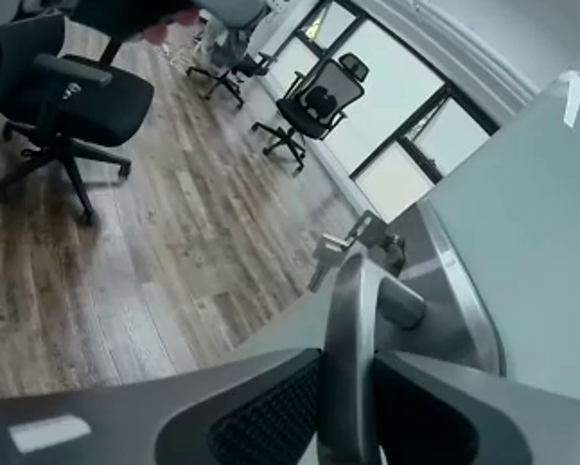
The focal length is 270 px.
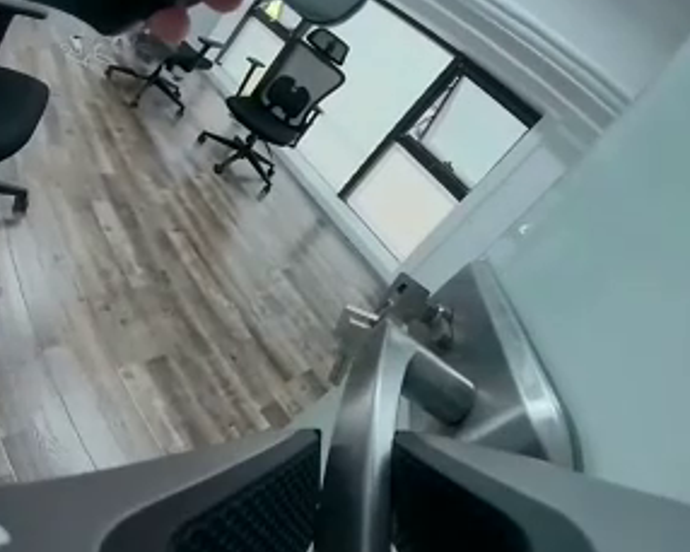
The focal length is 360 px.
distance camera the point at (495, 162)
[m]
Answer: 2.45
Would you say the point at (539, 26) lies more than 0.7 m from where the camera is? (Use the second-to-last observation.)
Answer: yes
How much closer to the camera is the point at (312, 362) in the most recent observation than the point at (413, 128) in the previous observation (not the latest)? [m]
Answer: 0.89
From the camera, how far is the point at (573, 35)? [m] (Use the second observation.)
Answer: 1.77
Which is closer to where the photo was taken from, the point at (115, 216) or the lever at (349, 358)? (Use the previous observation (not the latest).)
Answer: lever at (349, 358)
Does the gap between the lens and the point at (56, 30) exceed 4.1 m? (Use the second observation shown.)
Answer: no
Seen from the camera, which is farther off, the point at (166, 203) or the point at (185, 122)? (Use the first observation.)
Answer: point at (185, 122)
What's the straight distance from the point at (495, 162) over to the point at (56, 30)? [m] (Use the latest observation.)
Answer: 3.58
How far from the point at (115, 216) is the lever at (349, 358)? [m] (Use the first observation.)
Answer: 1.39
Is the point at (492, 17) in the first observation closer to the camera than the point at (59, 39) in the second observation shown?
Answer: yes
